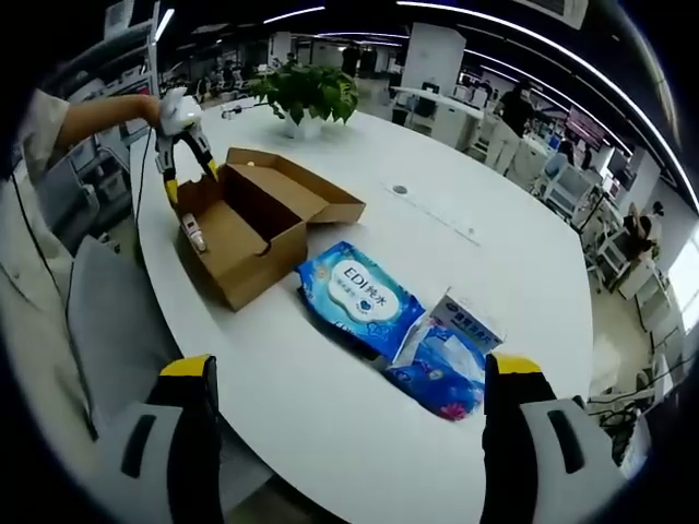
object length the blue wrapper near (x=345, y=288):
17 centimeters
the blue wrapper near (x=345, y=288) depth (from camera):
32 centimeters
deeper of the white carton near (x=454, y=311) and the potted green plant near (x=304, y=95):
the potted green plant
